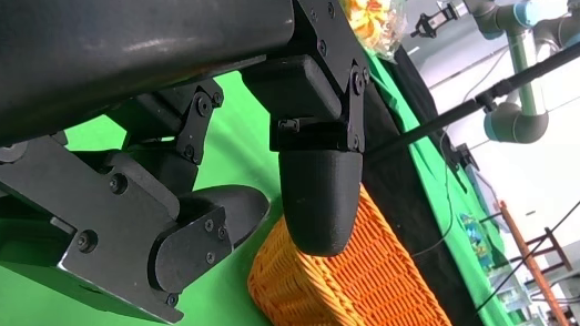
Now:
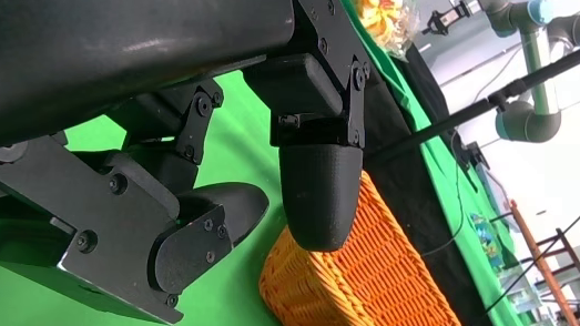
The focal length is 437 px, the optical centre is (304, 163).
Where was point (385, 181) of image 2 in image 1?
[374, 181]
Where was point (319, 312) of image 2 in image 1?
[308, 309]
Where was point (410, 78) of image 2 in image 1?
[399, 79]
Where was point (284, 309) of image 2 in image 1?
[273, 308]
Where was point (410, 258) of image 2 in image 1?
[399, 257]
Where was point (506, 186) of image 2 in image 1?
[495, 187]
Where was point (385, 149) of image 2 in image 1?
[374, 150]
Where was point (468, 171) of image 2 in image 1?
[457, 172]
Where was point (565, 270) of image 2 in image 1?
[554, 268]
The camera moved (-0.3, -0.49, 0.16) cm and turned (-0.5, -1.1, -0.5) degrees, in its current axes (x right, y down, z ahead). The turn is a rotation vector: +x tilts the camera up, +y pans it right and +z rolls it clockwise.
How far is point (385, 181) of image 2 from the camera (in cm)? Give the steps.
Match in image 1: (374, 181)
Lens distortion: small
Corrected for the turn = (374, 181) rotated by (0.5, 1.1, 0.5) degrees = (382, 178)
Shift in x = 382 - 385 = -3 px, too small to triangulate
Depth ≈ 93.3 cm
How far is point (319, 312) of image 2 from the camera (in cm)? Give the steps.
Match in image 1: (308, 309)
Lens distortion: small
Corrected for the turn = (308, 309) rotated by (0.5, 1.1, 0.5) degrees = (315, 305)
Shift in y = 305 - 312 = -7 px, too small to triangulate
Depth ≈ 32.9 cm
